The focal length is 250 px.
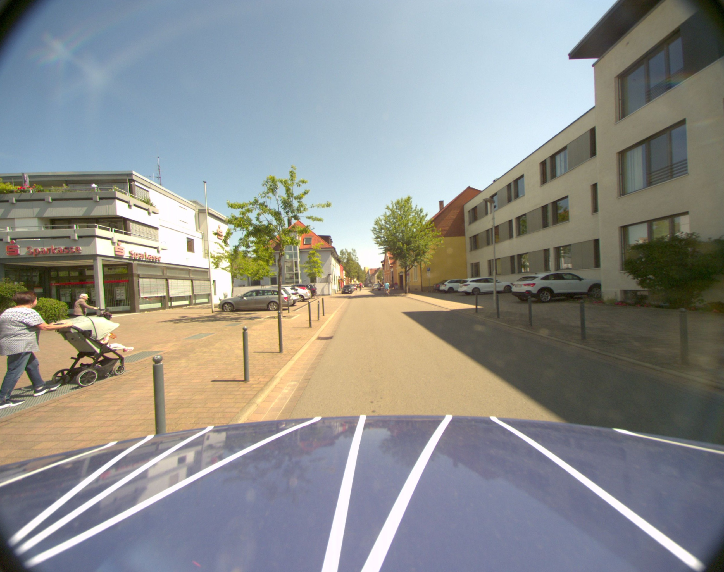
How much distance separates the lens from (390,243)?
2989 centimetres

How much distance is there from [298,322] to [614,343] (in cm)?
1053

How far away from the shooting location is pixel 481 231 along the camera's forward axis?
2857cm

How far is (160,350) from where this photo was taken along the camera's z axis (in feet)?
23.1

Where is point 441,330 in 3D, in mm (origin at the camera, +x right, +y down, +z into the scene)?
(2609, 1388, 8479)

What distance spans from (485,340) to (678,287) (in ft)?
22.7

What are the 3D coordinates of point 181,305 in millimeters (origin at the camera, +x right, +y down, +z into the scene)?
(-14987, 1368, 20906)

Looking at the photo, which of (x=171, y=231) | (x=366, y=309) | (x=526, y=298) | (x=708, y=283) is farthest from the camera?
(x=171, y=231)

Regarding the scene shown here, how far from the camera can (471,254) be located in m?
31.4

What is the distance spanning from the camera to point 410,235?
29.2 meters

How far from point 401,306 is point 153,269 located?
17.6 meters

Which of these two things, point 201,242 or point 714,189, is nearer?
point 714,189

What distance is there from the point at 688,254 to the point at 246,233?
15811mm

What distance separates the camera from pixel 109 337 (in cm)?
440

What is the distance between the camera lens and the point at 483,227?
28.2 m

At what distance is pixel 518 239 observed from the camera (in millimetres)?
22270

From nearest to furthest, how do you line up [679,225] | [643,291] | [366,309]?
1. [643,291]
2. [679,225]
3. [366,309]

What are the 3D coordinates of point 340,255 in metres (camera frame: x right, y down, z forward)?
(-4.06, -5.89, 44.67)

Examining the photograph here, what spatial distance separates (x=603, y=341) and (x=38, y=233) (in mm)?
27585

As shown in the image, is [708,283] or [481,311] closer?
[708,283]

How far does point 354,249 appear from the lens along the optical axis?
148 ft

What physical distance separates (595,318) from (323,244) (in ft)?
91.3

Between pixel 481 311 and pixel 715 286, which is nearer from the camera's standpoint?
pixel 715 286
